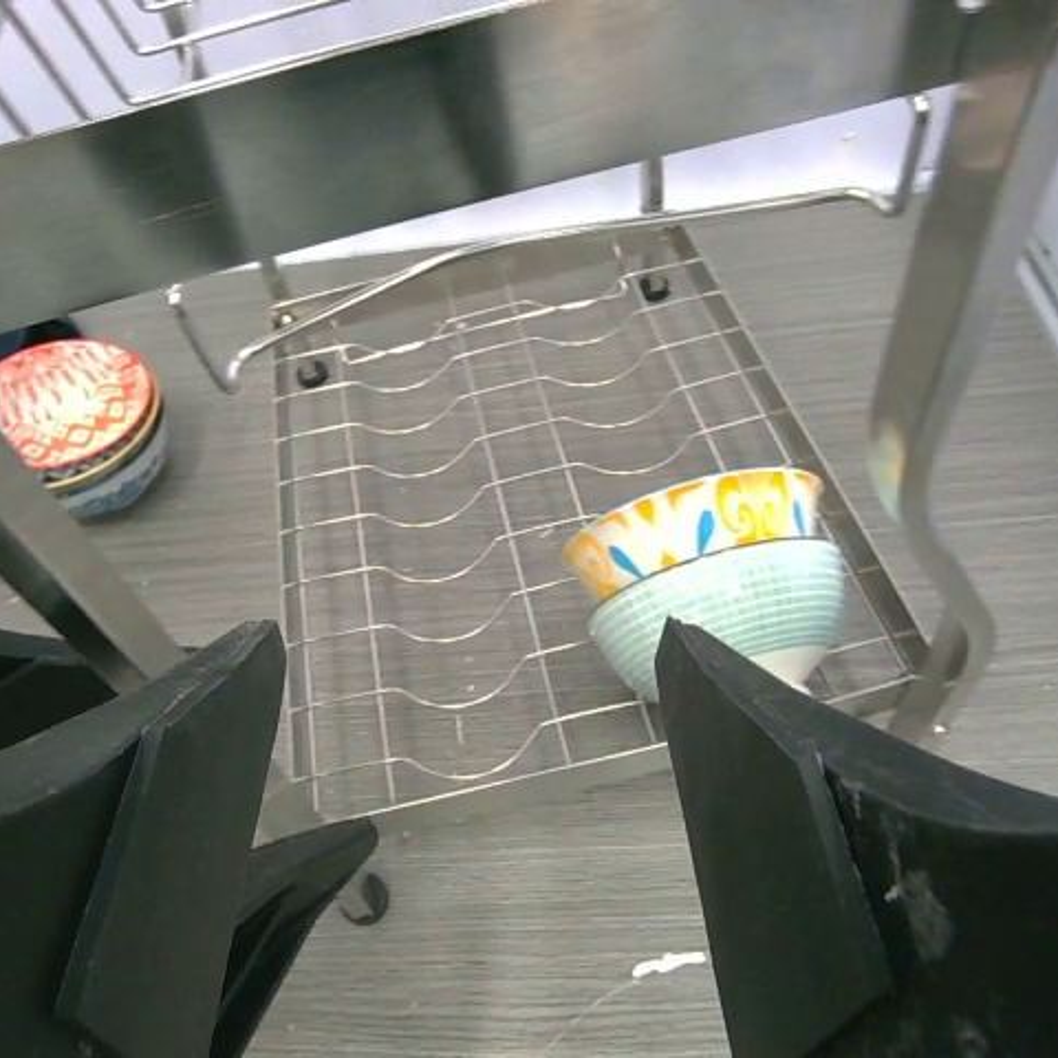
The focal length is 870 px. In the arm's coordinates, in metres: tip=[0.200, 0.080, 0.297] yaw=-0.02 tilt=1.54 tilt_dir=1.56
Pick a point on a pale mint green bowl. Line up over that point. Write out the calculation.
Pale mint green bowl: at (768, 596)
Where the gripper would land: (582, 984)
Gap right in the image ~ 0.088 m
Gap up in the image ~ 0.109 m
Image right, in the arm's axes = (cos(yaw), sin(yaw)) = (cos(-0.02), sin(-0.02)) = (1.000, -0.020)
Image up, in the arm's axes = (-sin(yaw), cos(yaw)) = (0.020, 1.000)
Move = gap right * image right + gap up * image up = 0.088 * (1.000, -0.020) + 0.109 * (0.020, 1.000) = (0.090, 0.107) m
New position = tip + move = (0.200, 0.080) + (0.090, 0.107) = (0.290, 0.187) m
Length of the move = sqrt(0.090**2 + 0.107**2) = 0.140 m
Lined up already (within 0.02 m)? 0.140 >= 0.02, so no
